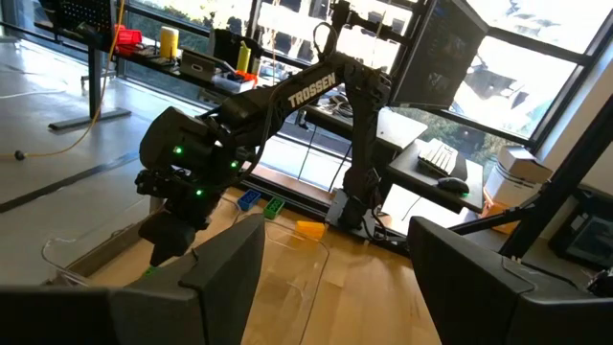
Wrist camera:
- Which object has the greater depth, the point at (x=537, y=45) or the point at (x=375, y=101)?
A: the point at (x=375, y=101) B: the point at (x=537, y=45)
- B
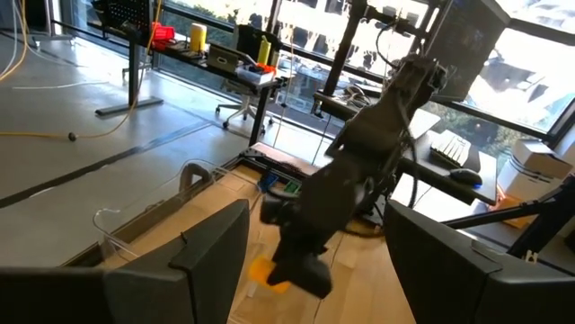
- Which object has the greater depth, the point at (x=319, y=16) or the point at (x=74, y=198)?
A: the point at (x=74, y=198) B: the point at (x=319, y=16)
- B
